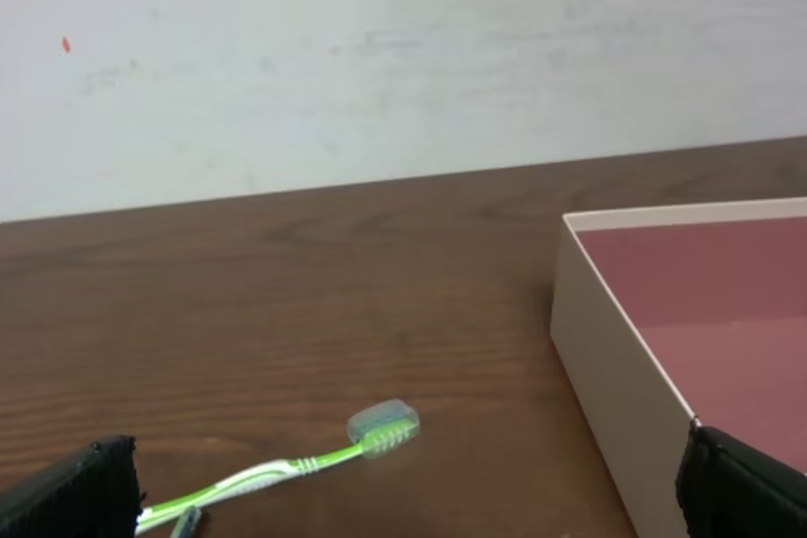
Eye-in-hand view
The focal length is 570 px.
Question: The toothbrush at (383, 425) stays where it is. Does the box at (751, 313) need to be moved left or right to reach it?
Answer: Left

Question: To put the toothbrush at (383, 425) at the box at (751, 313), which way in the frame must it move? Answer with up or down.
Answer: Up

